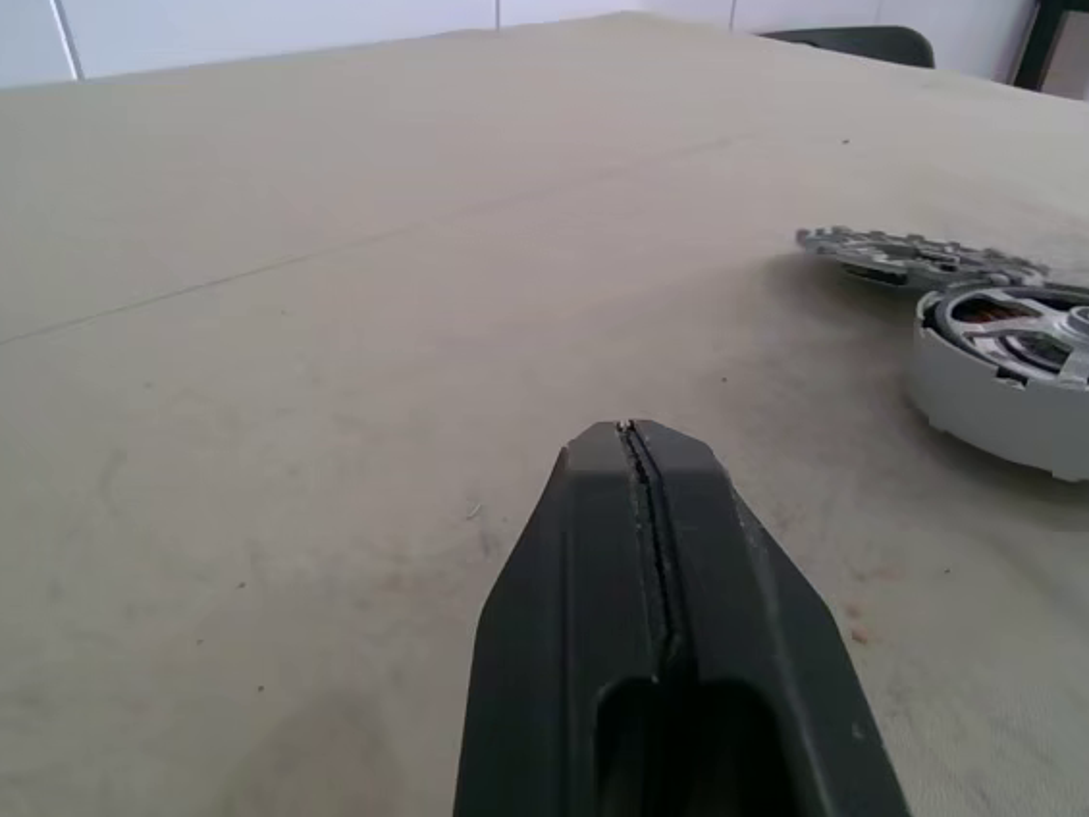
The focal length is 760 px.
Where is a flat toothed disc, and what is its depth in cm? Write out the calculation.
Pixel: (916, 261)
Edges: (797, 239), (1034, 285)
Span in the image = √((1034 - 797)² + (285 - 239)²) = 241 px
Real span ≈ 8.9 cm
Depth = focal length × real span / span in the image = 760 × 8.9 / 241 = 28.1 cm
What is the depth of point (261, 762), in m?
0.131
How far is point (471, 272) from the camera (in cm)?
30.3
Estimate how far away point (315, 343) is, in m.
0.256
